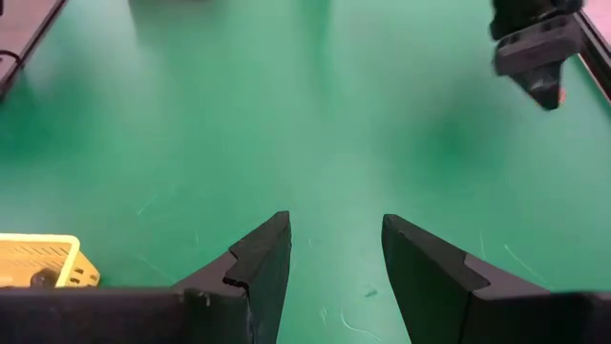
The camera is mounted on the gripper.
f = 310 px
Judging by the wrist camera, the tool tip reaches alignment with the yellow tray near <38, 250> by moving down.
The forward offset of the yellow tray near <38, 250> from the gripper's fingertips along the gripper's axis is 9.6 cm.
